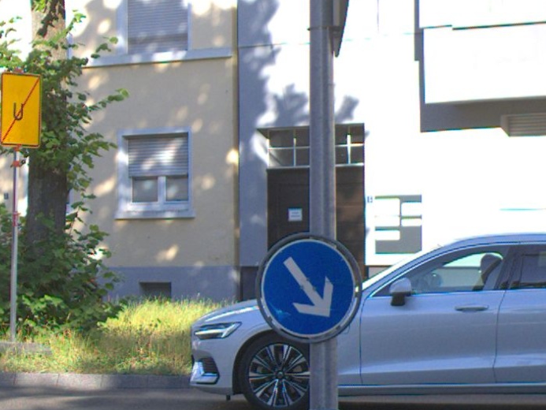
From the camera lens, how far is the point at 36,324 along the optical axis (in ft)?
94.5

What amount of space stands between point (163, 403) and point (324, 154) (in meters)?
26.9

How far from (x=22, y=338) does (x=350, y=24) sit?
66.4 feet

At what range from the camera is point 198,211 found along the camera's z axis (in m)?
49.9

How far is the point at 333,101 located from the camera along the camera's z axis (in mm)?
47880

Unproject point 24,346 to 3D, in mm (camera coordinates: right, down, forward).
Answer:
(-2479, 1404, 26865)

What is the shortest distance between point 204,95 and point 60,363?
23790mm

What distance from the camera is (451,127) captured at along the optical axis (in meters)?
46.3

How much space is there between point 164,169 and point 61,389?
2571cm

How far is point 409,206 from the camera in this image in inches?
1844

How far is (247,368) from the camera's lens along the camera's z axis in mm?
21552

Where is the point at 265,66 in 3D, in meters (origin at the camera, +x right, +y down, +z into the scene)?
(-0.12, -2.48, 48.82)

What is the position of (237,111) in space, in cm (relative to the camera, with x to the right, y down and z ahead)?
(-64, -169, 4943)

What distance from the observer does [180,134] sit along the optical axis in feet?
166

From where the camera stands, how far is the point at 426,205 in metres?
46.5

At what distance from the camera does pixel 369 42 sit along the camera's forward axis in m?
47.4

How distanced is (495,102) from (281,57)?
4.75m
